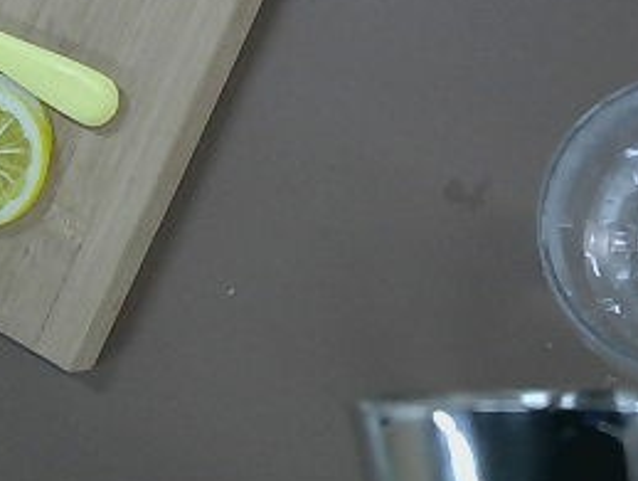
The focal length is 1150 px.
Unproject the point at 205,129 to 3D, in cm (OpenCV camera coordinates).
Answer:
(-4.7, -4.7, 49.0)

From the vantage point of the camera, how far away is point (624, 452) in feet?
0.427

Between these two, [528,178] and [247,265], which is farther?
[247,265]

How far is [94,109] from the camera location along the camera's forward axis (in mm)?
484

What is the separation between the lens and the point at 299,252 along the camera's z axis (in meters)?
0.471

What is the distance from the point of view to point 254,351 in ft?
1.563

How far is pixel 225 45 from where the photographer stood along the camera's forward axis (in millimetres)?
476

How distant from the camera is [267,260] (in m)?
0.477

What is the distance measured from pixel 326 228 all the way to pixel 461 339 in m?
0.072

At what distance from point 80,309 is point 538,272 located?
190 millimetres

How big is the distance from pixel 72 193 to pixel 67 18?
7.5cm

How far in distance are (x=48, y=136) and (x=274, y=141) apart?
0.095 meters

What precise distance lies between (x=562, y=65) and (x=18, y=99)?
0.227m

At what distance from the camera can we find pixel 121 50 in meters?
0.489

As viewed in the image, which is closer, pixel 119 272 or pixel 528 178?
pixel 528 178

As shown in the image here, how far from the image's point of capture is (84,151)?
493mm

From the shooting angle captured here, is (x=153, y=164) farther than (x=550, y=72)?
Yes

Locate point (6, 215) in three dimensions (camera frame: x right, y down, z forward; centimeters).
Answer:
(-12.8, -1.1, 49.6)

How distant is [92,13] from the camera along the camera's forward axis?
496mm

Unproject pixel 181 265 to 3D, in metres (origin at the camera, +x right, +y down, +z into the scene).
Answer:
(-0.057, 0.010, 0.492)

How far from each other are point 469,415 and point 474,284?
1.026 ft
